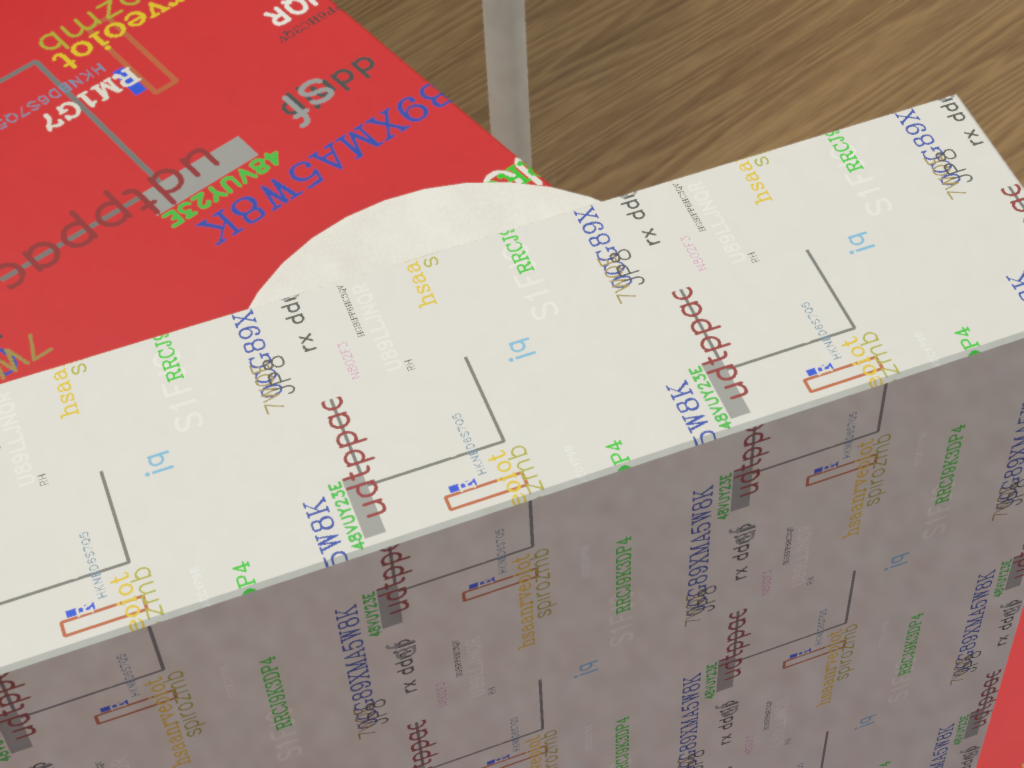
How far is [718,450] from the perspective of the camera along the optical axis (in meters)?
0.35

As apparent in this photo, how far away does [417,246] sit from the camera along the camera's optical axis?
2.554ft

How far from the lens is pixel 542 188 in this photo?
2.569 feet

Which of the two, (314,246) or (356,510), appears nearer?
(356,510)

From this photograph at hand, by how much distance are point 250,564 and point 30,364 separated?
1.491ft

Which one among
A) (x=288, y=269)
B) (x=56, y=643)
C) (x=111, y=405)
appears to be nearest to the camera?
(x=56, y=643)

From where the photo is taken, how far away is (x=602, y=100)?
174.7cm

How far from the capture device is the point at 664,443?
1.137ft

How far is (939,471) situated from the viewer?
382 millimetres

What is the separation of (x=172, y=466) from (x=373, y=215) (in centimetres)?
43.8

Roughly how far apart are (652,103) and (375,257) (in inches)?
39.33

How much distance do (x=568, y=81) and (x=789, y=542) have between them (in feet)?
4.62

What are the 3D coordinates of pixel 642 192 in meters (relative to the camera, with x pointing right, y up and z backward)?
(0.023, 0.034, -0.380)

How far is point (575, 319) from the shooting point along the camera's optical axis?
363 mm

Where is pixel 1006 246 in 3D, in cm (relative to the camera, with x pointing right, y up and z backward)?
(8.6, 2.4, -36.9)

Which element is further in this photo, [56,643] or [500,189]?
[500,189]

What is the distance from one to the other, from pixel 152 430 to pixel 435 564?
0.05m

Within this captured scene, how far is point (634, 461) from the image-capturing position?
1.131 ft

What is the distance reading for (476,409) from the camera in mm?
352

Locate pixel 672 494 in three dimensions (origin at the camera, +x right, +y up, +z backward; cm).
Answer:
(2.7, -1.9, -35.6)

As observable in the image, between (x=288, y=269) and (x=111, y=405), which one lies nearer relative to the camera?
(x=111, y=405)

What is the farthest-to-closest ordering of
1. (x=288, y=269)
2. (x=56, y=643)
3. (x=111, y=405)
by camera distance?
(x=288, y=269) > (x=111, y=405) > (x=56, y=643)

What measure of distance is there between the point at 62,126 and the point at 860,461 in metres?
0.54
